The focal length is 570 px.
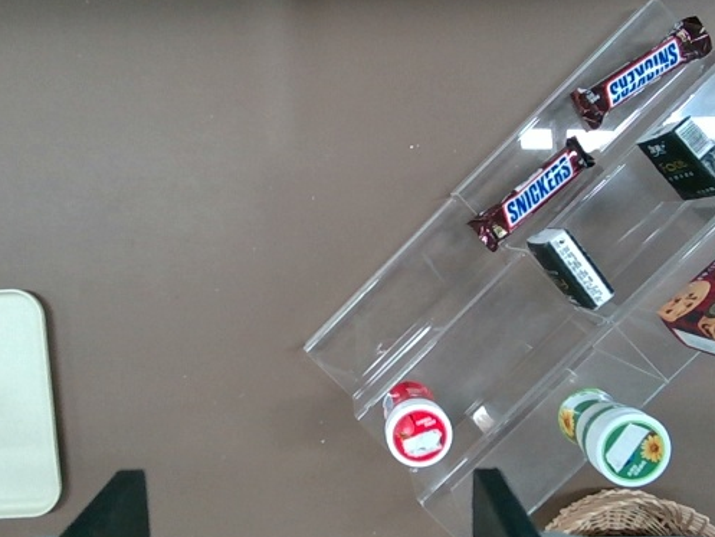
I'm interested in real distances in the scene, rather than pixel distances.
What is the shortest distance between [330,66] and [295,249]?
0.648ft

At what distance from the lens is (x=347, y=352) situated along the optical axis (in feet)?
2.054

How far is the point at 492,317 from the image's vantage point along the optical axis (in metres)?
0.620

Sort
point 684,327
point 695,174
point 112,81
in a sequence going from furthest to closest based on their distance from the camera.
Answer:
point 112,81 > point 695,174 > point 684,327

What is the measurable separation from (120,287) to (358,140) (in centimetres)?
30.3

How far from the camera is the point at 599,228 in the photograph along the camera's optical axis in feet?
2.015

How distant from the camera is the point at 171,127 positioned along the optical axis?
60.7cm

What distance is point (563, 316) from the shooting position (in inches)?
24.50

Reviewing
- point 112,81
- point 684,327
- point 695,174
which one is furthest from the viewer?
point 112,81

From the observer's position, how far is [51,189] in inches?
23.95

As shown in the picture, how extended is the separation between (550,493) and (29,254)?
583 mm

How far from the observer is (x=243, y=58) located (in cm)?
60.6

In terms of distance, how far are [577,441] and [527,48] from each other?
41.0 centimetres

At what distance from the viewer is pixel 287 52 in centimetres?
60.6

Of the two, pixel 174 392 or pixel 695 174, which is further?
pixel 174 392

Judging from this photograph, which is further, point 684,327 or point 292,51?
point 292,51

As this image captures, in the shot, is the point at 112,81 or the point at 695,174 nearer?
the point at 695,174

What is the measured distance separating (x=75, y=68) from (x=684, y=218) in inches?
25.75

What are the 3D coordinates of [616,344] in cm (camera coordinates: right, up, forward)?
(23.2, -6.9, 51.7)

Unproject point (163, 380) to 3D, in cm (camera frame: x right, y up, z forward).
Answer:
(-21.4, -12.4, 62.4)

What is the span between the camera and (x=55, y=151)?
60.6 centimetres

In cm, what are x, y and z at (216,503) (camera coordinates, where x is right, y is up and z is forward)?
(-15.7, -26.2, 63.3)

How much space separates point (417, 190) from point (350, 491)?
1.121 feet
